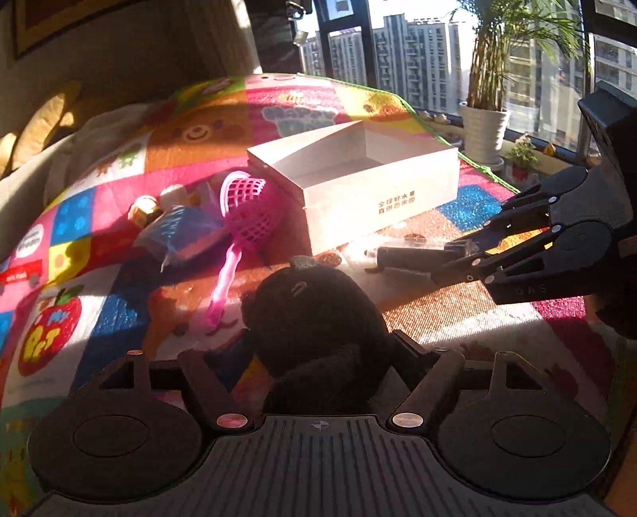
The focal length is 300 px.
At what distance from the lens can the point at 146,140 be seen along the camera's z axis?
0.45 m

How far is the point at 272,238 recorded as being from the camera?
1.044 feet

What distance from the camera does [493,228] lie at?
21.1cm

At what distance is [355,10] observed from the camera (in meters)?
2.06

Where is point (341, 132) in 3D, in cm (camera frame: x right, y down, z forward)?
(3.4, -20.3, 43.3)

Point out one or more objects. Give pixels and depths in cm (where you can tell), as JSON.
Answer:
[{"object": "black plush toy", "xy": [319, 314], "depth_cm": 12.9}, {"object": "blue packet", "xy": [179, 235], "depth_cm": 27.0}, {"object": "pink mesh scoop", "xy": [247, 215]}, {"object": "potted plant", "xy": [484, 131], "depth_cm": 146.5}]

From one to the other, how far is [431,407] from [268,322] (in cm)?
8.6

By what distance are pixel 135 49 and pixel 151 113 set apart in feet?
1.52

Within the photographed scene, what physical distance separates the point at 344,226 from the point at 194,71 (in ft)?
3.51

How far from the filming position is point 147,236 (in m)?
0.28

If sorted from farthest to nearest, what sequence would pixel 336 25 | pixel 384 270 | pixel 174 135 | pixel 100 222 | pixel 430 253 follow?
pixel 336 25, pixel 174 135, pixel 100 222, pixel 384 270, pixel 430 253

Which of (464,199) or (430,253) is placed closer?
(430,253)

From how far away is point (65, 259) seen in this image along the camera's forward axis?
1.154 ft

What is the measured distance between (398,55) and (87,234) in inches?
110.07

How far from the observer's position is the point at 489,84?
131.9cm

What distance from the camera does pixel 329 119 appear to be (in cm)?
53.1

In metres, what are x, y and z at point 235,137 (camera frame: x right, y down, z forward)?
(-0.146, -0.218, 0.472)

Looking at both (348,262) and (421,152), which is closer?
(348,262)
